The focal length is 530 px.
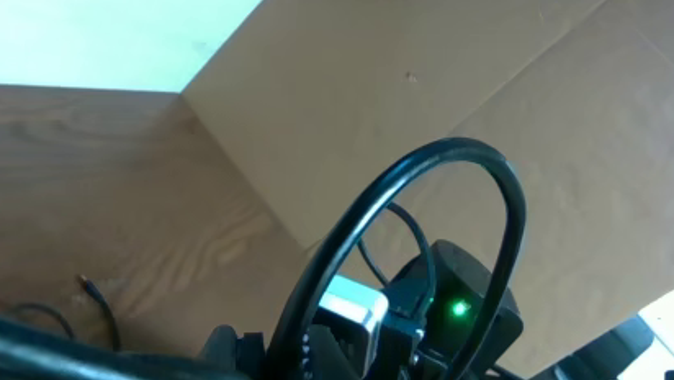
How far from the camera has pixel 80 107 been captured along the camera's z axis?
0.75m

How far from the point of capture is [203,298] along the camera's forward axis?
0.70 m

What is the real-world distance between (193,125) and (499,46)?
1.863 ft

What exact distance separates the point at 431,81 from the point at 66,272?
2.121 ft

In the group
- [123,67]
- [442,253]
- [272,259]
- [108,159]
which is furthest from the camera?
[272,259]

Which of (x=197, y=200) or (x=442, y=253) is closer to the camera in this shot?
(x=442, y=253)

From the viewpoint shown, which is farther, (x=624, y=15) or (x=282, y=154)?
(x=282, y=154)

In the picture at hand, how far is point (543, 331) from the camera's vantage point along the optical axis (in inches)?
36.83

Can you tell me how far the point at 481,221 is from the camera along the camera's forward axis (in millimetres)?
936

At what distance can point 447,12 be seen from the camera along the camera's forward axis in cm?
89.2

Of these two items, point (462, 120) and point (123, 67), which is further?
point (462, 120)

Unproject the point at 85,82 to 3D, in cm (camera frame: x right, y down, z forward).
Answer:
(-39.1, -16.7, 78.1)

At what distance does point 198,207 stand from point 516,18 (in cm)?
58.6

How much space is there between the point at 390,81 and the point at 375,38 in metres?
0.08

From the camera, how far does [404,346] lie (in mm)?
260

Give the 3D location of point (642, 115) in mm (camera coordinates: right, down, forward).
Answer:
(454, -113, 849)

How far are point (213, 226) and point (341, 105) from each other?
0.32 meters

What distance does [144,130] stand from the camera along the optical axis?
85.6 centimetres

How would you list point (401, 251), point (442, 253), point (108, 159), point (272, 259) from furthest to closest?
1. point (401, 251)
2. point (272, 259)
3. point (108, 159)
4. point (442, 253)

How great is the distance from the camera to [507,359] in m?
0.96

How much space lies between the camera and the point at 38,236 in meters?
0.53

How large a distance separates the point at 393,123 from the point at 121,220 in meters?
0.50

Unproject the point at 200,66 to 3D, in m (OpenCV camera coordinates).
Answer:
(-0.272, -0.245, 1.023)
